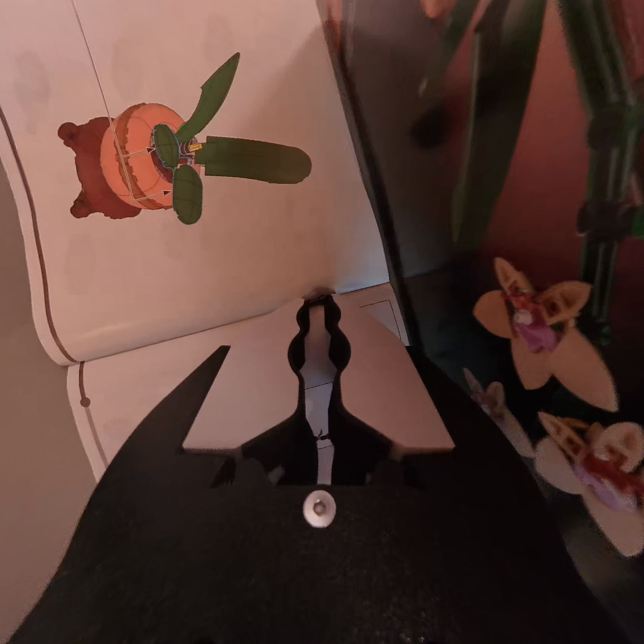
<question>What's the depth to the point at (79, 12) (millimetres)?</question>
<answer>142 millimetres</answer>
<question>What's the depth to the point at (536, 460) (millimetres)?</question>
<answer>70 millimetres</answer>
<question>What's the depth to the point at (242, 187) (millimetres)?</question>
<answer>145 millimetres</answer>
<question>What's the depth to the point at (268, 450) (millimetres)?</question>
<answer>67 millimetres</answer>
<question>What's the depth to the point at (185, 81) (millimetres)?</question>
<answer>144 millimetres</answer>
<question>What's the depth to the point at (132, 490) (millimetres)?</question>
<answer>55 millimetres</answer>
